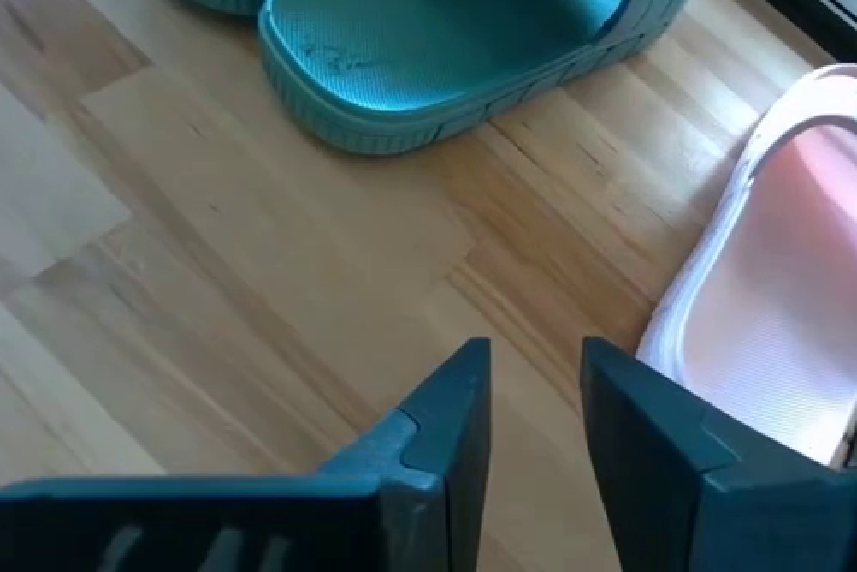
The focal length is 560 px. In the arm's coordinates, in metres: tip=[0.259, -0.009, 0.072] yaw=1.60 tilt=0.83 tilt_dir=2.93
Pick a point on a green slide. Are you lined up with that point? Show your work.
Green slide: at (418, 40)
Going straight down, the gripper lands at: (456, 431)
Gap right in the image ≈ -0.025 m
Gap up in the image ≈ 0.148 m
Image right, in the arm's axes = (cos(yaw), sin(yaw)) = (cos(1.60), sin(1.60)) = (-0.029, 1.000)
Image up, in the arm's axes = (-sin(yaw), cos(yaw)) = (-1.000, -0.029)
Move = gap right · image right + gap up · image up = -0.025 · (-0.029, 1.000) + 0.148 · (-1.000, -0.029) = (-0.147, -0.029) m
Target = tip + move = (0.259, -0.009) + (-0.147, -0.029) = (0.112, -0.038) m
Length of the move = √((-0.147)² + (-0.029)²) = 0.150 m
Lined up (within 0.02 m)? 0.150 ≥ 0.02, so no
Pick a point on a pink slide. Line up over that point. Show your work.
Pink slide: at (832, 252)
Going straight down, the gripper lands at: (456, 431)
Gap right in the image ≈ 0.175 m
Gap up in the image ≈ 0.087 m
Image right, in the arm's axes = (cos(yaw), sin(yaw)) = (cos(1.60), sin(1.60)) = (-0.029, 1.000)
Image up, in the arm's axes = (-sin(yaw), cos(yaw)) = (-1.000, -0.029)
Move = gap right · image right + gap up · image up = 0.175 · (-0.029, 1.000) + 0.087 · (-1.000, -0.029) = (-0.092, 0.172) m
Target = tip + move = (0.259, -0.009) + (-0.092, 0.172) = (0.167, 0.163) m
Length of the move = √((-0.092)² + 0.172²) = 0.195 m
Already lined up (within 0.02 m)? 0.195 ≥ 0.02, so no
